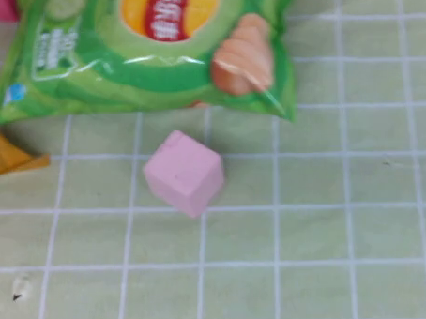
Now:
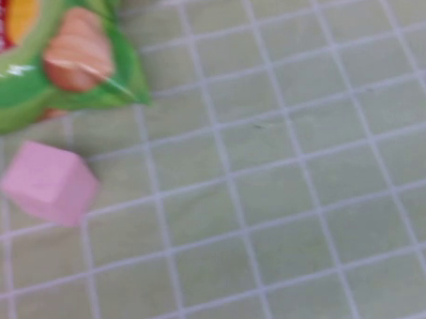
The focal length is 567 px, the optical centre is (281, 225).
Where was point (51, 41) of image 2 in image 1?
[223, 43]
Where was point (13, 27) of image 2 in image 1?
[189, 17]
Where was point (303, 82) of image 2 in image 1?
out of view
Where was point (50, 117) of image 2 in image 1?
[193, 107]
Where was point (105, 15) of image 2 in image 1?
[273, 24]
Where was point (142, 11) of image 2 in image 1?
[298, 20]
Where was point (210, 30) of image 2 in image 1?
[359, 55]
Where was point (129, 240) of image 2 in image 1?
[243, 243]
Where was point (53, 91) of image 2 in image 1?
[210, 89]
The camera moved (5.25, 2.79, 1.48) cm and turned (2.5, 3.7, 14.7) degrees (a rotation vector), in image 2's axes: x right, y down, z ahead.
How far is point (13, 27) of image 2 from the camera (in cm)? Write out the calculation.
In image 1: (189, 17)
Lens distortion: small
Without the rotation = (189, 17) rotated by (-2.5, -3.7, -14.7) degrees = (106, 76)
Disparity in x = 106 - 13 = 93 px
Pixels from centre = 106 - 281 = -175 px
Depth = (focal length · move right - pixels from centre · move ahead) / disparity = (567 · 5.25 - (-175) · 1.48) / 93 = (2976.75 - (-259)) / 93 = 3235.75 / 93 = 34.8 cm
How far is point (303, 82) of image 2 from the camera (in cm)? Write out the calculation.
In image 1: out of view, so can't triangulate
Depth ≈ 40.4 cm
